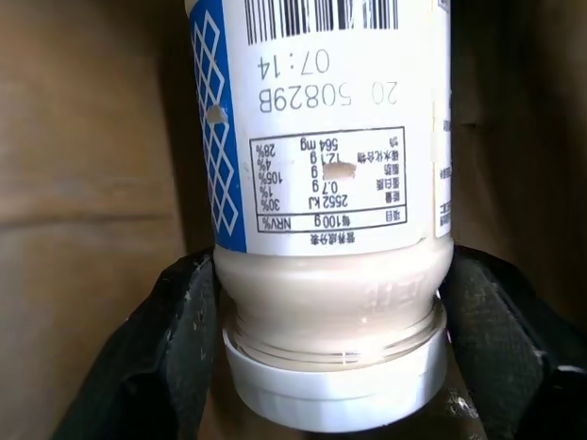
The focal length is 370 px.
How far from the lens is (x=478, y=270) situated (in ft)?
0.249

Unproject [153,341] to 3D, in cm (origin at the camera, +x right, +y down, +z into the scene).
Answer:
(-2.4, 2.0, 6.2)

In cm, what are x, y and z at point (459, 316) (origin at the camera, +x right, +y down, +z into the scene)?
(3.7, 2.2, 8.3)

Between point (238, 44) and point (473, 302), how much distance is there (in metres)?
0.069

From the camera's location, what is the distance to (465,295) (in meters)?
0.080

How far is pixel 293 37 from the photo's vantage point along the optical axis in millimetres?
64

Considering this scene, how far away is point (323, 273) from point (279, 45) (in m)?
0.041

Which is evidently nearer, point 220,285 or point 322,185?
point 322,185

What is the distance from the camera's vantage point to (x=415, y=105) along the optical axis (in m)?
0.069

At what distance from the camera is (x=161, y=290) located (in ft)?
0.238

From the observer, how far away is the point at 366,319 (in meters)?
0.072

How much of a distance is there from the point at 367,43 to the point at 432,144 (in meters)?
0.022

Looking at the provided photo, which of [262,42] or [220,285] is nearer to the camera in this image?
[262,42]

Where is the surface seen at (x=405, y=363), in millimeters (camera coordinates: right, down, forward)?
(23, 29, 75)

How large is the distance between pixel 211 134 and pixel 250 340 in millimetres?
44

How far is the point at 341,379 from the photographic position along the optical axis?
0.237 ft

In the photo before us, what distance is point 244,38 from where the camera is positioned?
0.067 meters

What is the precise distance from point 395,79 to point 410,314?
0.045 metres

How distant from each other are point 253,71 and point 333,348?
55 millimetres

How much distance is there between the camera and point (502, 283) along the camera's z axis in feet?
0.236
